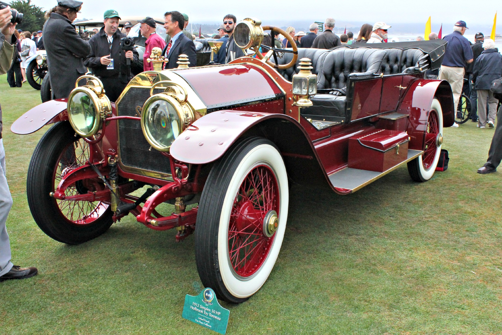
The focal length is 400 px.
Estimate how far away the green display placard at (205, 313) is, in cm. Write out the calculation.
Endpoints: (185, 298), (228, 316)
True size ≈ 23.4 cm
Apparent size = √((228 - 185)² + (316 - 298)²) = 47 px
Distance from the camera = focal length × true size / apparent size = 400 × 23.4 / 47 = 199.1 cm
